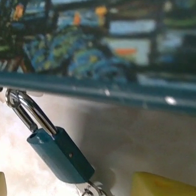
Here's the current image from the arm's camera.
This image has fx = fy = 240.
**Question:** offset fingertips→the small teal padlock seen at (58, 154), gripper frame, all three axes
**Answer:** Left: 0.4 cm; up: 0.9 cm; forward: 0.7 cm

